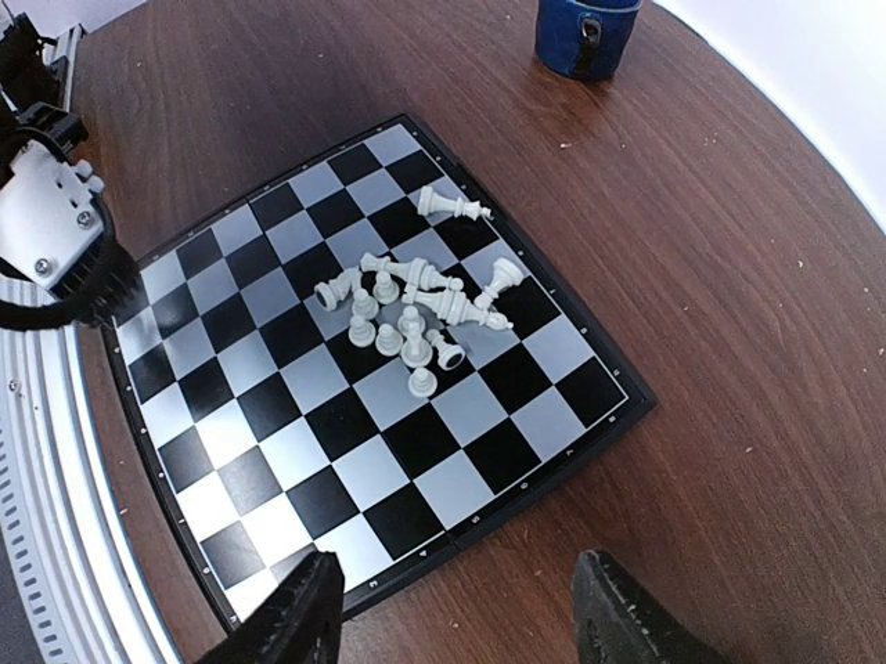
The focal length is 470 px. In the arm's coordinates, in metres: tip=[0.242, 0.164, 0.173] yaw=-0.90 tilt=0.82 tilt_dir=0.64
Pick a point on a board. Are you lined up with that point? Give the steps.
Board: pixel (287, 443)
Spot straight below the gripper: (449, 546)
Gap right in the picture: about -0.090 m
Gap up in the picture: about 0.054 m
Picture right, in the arm's axes = (cos(yaw), sin(yaw)) = (cos(-0.90), sin(-0.90)) = (0.622, -0.783)
Picture up, in the arm's axes = (-sin(yaw), cos(yaw)) = (0.783, 0.622)
Move = gap right * picture right + gap up * picture up = -0.090 * (0.622, -0.783) + 0.054 * (0.783, 0.622) = (-0.014, 0.104) m
Goal = tip + move = (0.242, 0.164) + (-0.014, 0.104) = (0.228, 0.268) m
Length of the move = sqrt((-0.014)^2 + 0.104^2) = 0.105 m
Lined up (within 0.02 m)? 0.105 >= 0.02, so no
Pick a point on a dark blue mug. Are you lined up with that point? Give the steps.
Dark blue mug: pixel (583, 35)
Spot straight below the gripper: (449, 546)
Gap right in the picture: about 0.108 m
Gap up in the picture: about 0.340 m
Picture right, in the arm's axes = (cos(yaw), sin(yaw)) = (cos(-0.90), sin(-0.90)) = (0.622, -0.783)
Picture up, in the arm's axes = (-sin(yaw), cos(yaw)) = (0.783, 0.622)
Move = gap right * picture right + gap up * picture up = 0.108 * (0.622, -0.783) + 0.340 * (0.783, 0.622) = (0.333, 0.127) m
Goal = tip + move = (0.242, 0.164) + (0.333, 0.127) = (0.575, 0.291) m
Length of the move = sqrt(0.333^2 + 0.127^2) = 0.356 m
Lined up (within 0.02 m)? 0.356 >= 0.02, so no
